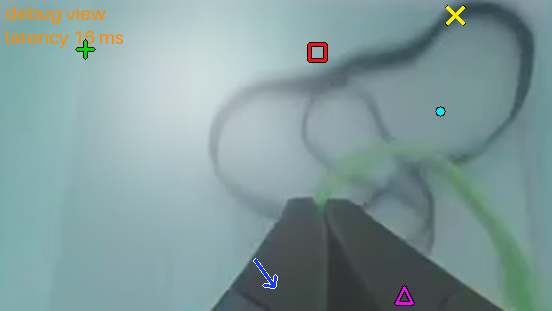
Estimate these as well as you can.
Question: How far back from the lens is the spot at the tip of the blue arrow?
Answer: approximately 76 millimetres

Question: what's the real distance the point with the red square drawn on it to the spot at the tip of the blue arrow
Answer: approximately 228 millimetres

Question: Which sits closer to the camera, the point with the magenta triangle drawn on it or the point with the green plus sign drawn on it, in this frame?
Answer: the point with the magenta triangle drawn on it

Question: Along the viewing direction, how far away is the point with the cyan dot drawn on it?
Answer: approximately 286 millimetres

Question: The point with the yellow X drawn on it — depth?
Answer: approximately 293 millimetres

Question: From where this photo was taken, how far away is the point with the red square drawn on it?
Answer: approximately 296 millimetres

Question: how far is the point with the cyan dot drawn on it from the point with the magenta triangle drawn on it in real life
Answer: approximately 221 millimetres

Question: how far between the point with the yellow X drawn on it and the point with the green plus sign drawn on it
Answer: approximately 163 millimetres

